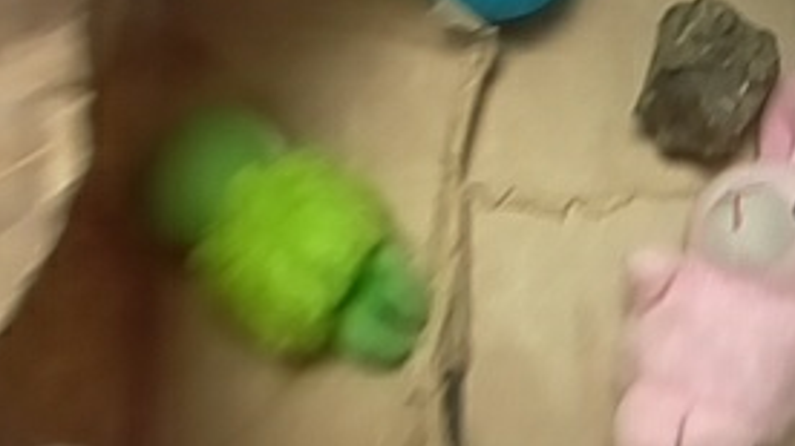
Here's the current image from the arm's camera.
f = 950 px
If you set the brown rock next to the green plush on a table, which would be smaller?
the brown rock
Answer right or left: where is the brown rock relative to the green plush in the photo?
right
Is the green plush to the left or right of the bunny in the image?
left
